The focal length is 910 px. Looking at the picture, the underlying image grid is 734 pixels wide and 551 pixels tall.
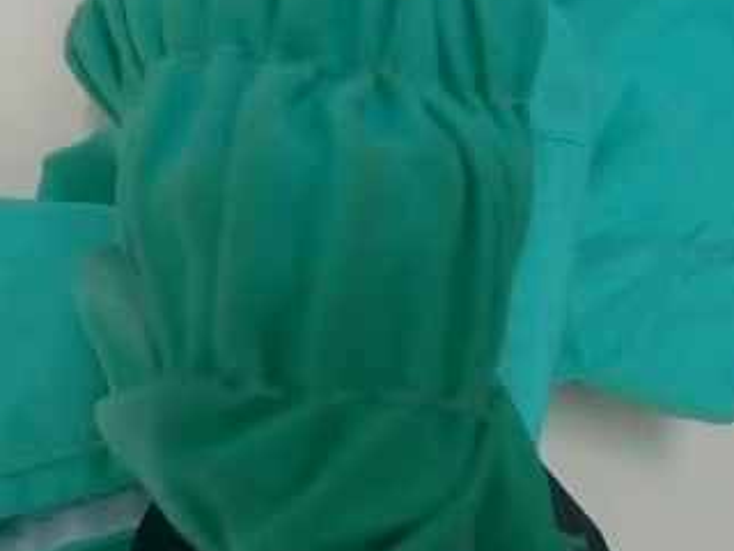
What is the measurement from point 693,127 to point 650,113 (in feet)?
0.039

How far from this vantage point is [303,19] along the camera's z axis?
6.1cm

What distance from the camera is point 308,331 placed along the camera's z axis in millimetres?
58

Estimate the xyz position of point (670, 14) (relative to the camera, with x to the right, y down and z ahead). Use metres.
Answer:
(0.077, -0.067, 0.238)

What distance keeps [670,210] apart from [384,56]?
17.4cm

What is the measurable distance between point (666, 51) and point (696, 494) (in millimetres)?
114

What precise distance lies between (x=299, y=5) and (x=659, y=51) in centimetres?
19.4

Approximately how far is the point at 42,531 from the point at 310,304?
7.0 centimetres

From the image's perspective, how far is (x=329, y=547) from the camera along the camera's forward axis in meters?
0.058

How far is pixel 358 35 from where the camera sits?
62 millimetres

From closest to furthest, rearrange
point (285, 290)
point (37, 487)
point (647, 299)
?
point (285, 290) → point (37, 487) → point (647, 299)

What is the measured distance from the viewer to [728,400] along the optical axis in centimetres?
21.4

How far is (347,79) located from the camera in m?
0.062

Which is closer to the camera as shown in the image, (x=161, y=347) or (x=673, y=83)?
(x=161, y=347)

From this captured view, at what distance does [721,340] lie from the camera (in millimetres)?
218

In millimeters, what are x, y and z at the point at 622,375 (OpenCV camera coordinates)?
(56, 22, 210)

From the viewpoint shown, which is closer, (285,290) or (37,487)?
(285,290)

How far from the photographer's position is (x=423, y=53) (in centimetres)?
6.3

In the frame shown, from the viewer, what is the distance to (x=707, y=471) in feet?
0.811

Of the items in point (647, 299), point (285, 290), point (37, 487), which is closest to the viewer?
point (285, 290)

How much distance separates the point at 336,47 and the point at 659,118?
0.183m

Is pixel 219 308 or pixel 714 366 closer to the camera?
pixel 219 308

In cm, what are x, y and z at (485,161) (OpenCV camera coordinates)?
(0.8, -0.8, 6.2)
